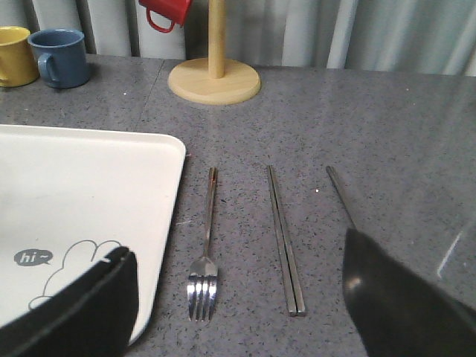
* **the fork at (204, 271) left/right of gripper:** left
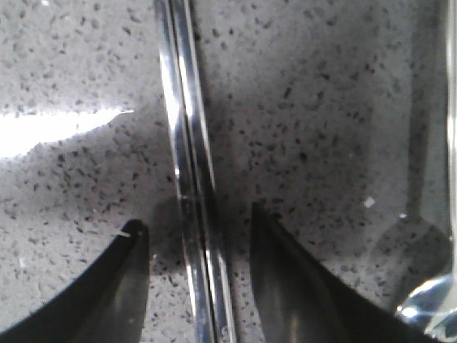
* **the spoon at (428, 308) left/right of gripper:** right
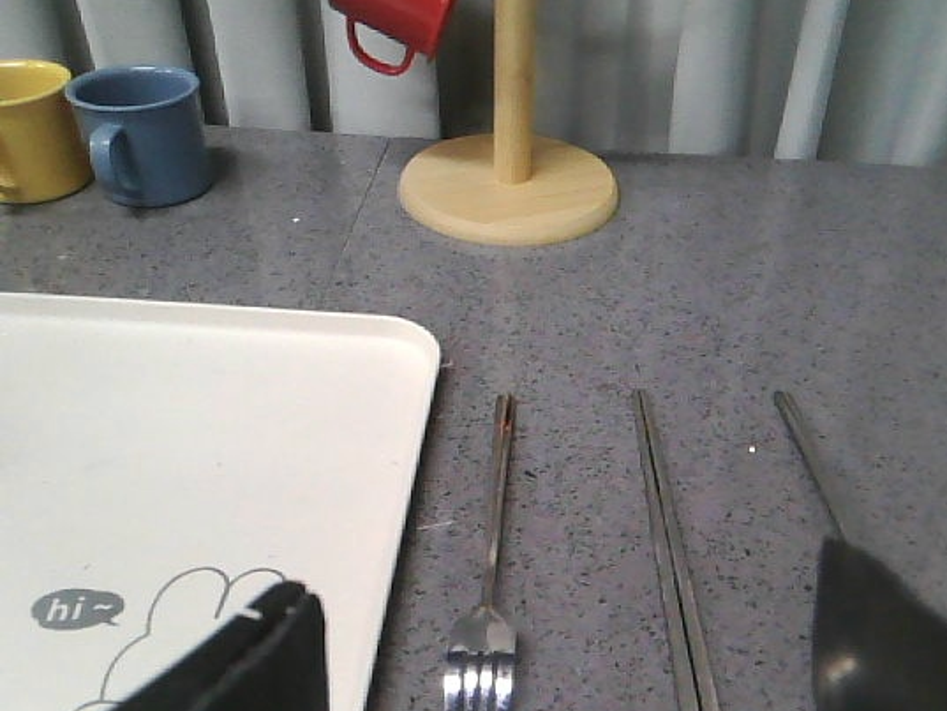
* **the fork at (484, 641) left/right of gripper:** left
